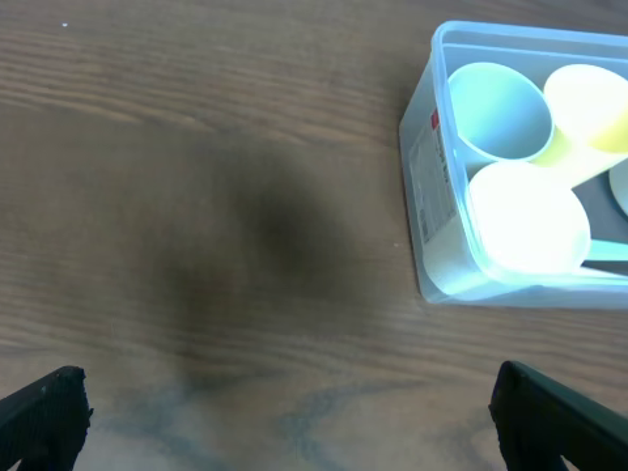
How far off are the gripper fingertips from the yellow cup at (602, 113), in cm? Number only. 33.1
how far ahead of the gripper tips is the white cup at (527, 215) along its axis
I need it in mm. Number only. 153
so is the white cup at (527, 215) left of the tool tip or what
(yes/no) no
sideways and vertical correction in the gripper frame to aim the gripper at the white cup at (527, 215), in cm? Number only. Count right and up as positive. 14.2, -2.4
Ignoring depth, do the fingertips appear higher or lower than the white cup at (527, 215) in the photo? lower
